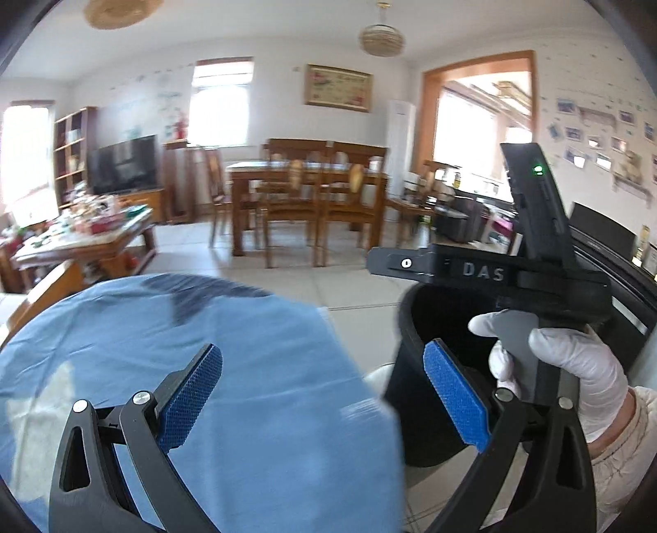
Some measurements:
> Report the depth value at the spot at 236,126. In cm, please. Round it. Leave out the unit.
317
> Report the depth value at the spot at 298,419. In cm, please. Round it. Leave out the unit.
21
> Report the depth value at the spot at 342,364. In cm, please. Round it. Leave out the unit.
27
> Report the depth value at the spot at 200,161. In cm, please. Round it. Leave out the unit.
310
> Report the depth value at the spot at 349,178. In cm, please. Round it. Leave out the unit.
200
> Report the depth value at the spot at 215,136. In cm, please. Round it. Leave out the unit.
316
